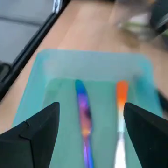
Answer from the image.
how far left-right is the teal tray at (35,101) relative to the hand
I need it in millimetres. Left 85 millimetres.
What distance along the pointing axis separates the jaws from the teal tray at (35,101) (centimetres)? 13.3 centimetres.
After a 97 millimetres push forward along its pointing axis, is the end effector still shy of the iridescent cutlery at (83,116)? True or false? True.
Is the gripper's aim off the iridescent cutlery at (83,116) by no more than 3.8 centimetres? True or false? False.
